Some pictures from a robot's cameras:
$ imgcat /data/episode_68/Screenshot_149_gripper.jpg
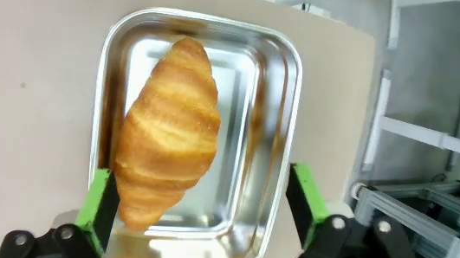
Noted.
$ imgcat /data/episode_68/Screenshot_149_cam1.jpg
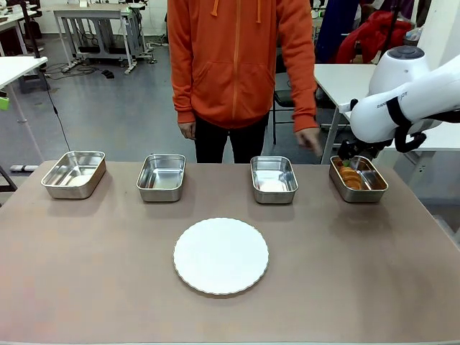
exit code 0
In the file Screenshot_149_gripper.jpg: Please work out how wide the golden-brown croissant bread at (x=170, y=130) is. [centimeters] Around 6.4 centimetres, I'd say.
